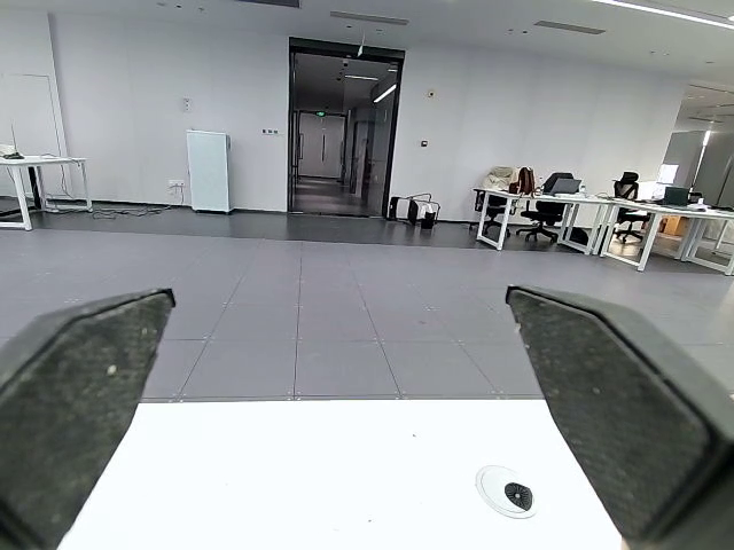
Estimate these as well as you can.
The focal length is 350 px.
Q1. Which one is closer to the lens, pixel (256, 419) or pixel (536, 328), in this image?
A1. pixel (536, 328)

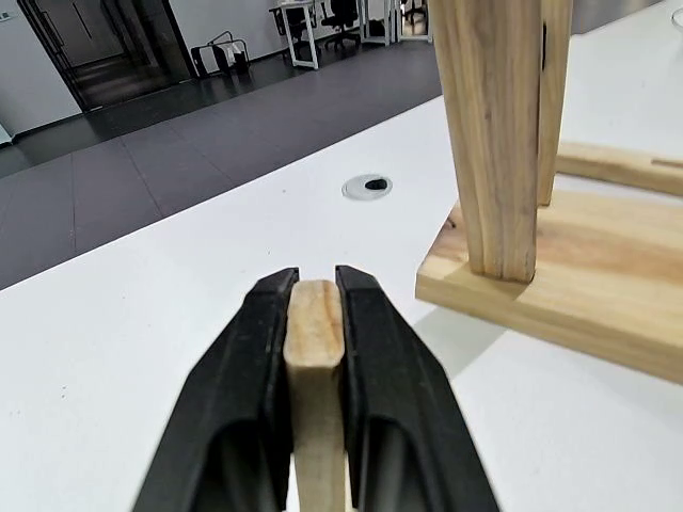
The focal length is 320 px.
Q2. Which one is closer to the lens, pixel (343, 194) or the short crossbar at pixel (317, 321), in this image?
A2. the short crossbar at pixel (317, 321)

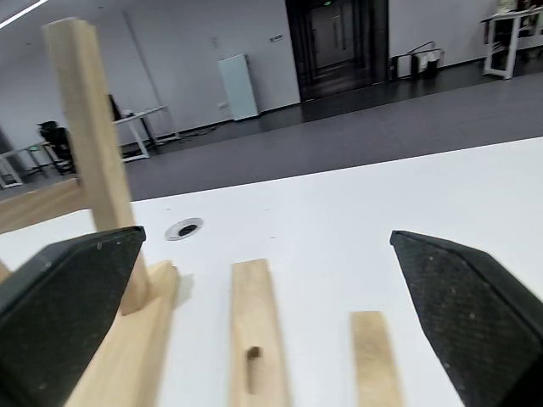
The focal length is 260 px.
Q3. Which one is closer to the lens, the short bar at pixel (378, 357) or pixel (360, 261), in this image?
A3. the short bar at pixel (378, 357)

